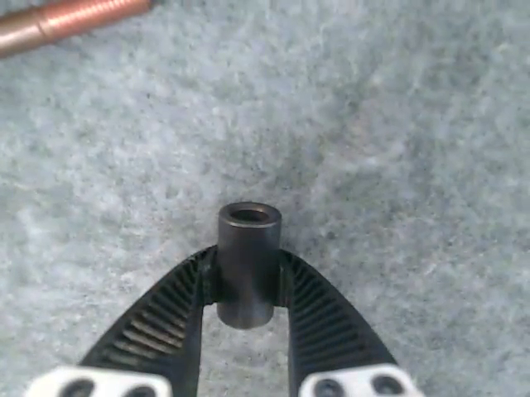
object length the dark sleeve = 40mm
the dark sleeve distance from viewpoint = 106mm
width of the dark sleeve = 18mm
